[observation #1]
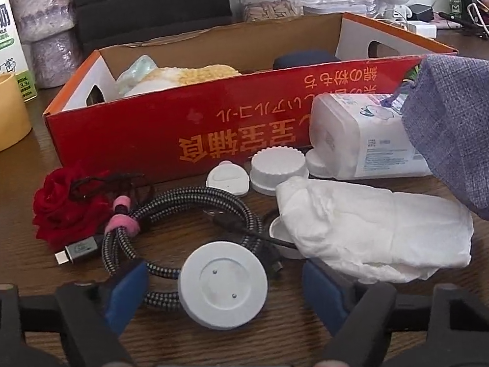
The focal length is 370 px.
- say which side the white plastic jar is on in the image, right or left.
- right
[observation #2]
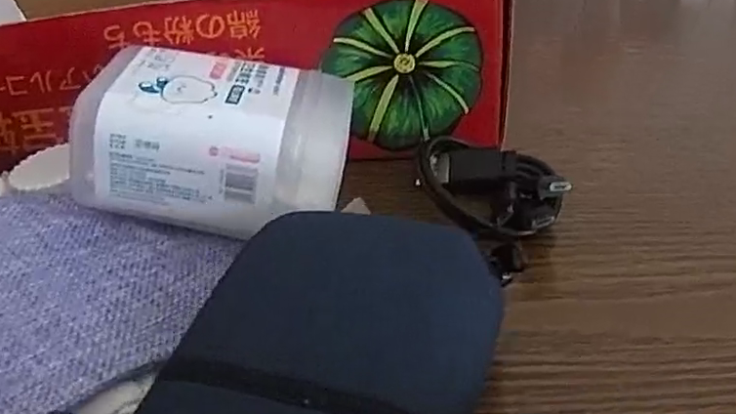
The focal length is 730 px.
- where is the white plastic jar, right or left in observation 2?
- left
